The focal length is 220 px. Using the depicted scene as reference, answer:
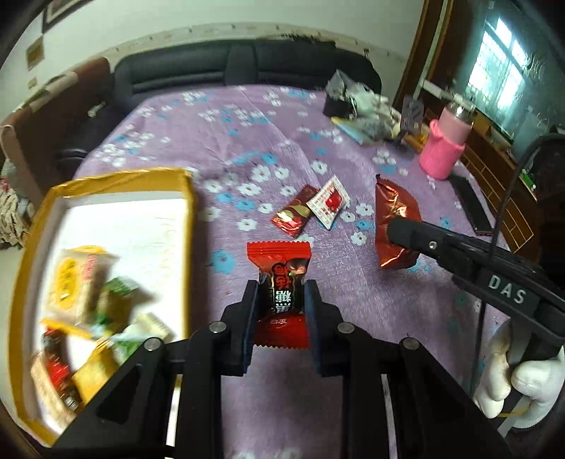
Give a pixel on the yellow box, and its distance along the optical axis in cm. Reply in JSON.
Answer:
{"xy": [189, 198], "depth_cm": 19.6}

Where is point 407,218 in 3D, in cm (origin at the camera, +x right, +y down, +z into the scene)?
(9.0, -1.0, 13.5)

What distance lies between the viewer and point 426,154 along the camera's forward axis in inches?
13.58

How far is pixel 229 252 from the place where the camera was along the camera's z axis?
21.3 cm

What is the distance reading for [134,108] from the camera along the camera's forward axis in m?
0.935

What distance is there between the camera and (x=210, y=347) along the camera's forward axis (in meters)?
0.063

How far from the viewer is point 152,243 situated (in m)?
0.202

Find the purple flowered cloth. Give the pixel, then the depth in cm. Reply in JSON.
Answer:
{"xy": [247, 141], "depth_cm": 33.2}

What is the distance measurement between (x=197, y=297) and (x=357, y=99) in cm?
51.7

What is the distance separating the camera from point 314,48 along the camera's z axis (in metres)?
0.976

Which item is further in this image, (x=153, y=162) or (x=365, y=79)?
(x=365, y=79)

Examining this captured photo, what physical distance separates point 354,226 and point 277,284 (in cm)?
16.6

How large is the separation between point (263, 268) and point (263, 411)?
12.2 cm

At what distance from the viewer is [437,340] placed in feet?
0.564

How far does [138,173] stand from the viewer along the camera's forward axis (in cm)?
20.8

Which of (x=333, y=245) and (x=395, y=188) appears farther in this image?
(x=333, y=245)

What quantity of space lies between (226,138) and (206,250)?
21.6 cm

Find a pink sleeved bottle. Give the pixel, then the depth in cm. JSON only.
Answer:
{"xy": [445, 145], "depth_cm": 29.2}

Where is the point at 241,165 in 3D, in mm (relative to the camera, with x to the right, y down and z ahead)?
(-49, -86, 264)

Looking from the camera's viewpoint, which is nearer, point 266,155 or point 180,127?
point 266,155

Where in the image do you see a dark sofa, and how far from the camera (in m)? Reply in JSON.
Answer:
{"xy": [230, 67], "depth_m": 0.964}
